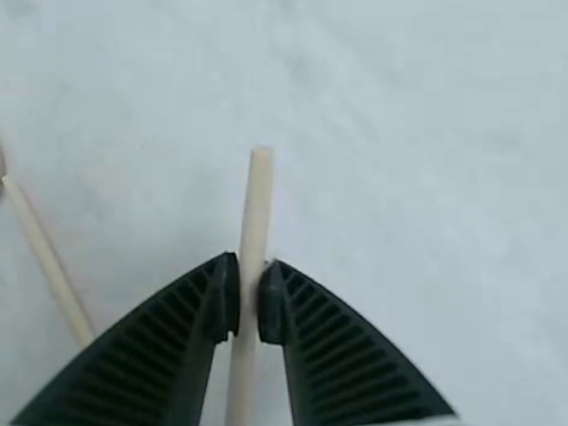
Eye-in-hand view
### I'd like the distance from the camera to the white desk located at [463, 86]. [inches]
Close to 5.9 inches.

### Which one is closer up, the spot at pixel [379, 413] or the spot at pixel [124, 16]?
Going with the spot at pixel [379, 413].

### Report the depth value at the wooden chopstick located at [258, 208]. [inches]
Roughly 6.0 inches.

### If you measured straight from the white desk located at [463, 86] to the wooden chopstick located at [258, 208] with a ruler, what would you get (inches)?
Looks like 2.6 inches.

### How far back from the lens is the spot at pixel [182, 242] (inches)?
I'd say 6.7 inches.

### Estimate depth: the spot at pixel [39, 224]. [inches]
Depth: 7.1 inches.

### Depth-wise, which is further back, the spot at pixel [210, 300] or the spot at pixel [136, 295]?
Farther: the spot at pixel [136, 295]

